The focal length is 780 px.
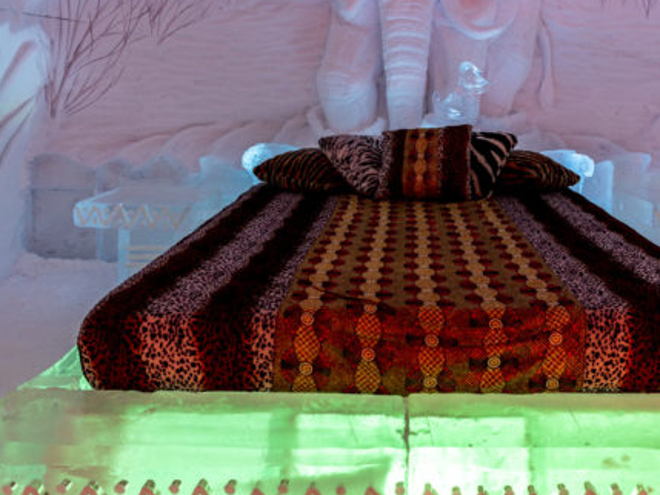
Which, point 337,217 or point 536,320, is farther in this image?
point 337,217

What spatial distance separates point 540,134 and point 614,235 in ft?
5.28

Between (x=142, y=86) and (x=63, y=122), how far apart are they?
397mm

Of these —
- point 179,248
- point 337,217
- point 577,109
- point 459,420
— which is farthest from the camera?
point 577,109

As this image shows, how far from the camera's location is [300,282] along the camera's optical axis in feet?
5.33

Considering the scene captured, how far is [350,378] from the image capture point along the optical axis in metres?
1.40

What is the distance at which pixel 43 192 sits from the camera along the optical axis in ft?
12.7

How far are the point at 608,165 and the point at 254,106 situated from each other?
167 cm

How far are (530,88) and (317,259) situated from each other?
214 centimetres

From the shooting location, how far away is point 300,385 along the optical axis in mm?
1408

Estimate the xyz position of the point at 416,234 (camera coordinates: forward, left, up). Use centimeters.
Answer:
(215, -24, 4)

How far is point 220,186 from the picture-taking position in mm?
3594

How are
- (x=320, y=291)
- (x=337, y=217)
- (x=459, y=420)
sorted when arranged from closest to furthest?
(x=459, y=420)
(x=320, y=291)
(x=337, y=217)

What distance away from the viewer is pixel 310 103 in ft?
12.1

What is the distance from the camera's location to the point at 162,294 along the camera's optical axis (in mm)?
1556

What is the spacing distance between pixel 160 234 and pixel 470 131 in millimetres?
1405

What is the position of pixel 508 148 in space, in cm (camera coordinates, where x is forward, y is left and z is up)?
(285, -67, 37)

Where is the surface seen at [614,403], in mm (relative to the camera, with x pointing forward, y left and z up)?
(1286, -475, -258)

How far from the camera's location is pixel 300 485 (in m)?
1.21

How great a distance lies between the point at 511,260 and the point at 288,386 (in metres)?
0.67

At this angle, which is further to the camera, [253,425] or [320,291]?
[320,291]

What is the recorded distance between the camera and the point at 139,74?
3.73 metres

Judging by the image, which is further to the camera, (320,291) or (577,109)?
(577,109)
